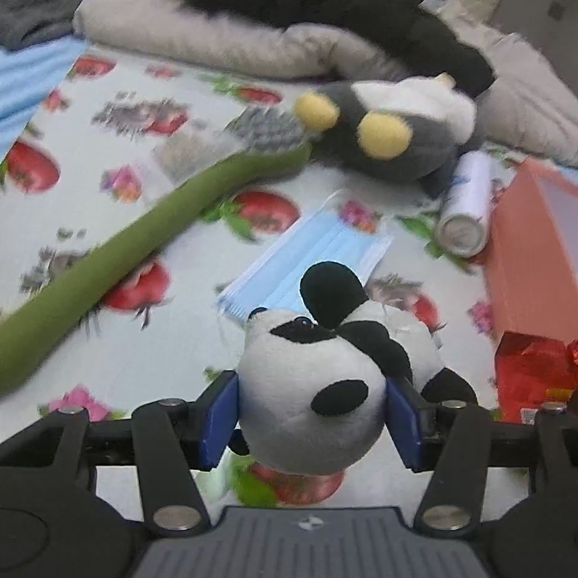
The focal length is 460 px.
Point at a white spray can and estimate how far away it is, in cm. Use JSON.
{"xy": [464, 205], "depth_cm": 49.9}
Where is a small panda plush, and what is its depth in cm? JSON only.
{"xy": [315, 394], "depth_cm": 12.8}
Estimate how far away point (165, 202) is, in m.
0.386
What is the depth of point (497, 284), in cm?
46.8
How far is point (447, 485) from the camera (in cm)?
6.7
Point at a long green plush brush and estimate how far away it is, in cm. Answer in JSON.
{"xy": [132, 254], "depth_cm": 34.2}
